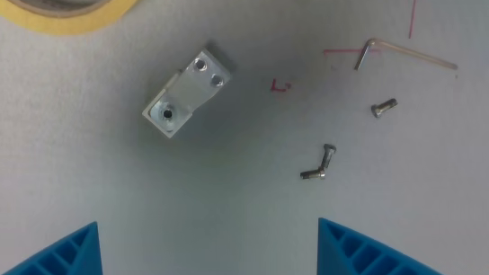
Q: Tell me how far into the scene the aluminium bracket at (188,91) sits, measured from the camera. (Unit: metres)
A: 0.253 metres
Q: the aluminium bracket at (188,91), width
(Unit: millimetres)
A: 18 millimetres
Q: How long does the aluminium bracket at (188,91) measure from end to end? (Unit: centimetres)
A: 4.3 centimetres
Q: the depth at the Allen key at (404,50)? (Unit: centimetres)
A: 26.0 centimetres
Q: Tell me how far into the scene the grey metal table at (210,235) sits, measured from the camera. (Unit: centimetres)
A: 30.0 centimetres
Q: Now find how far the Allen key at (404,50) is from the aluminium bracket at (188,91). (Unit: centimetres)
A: 10.5 centimetres
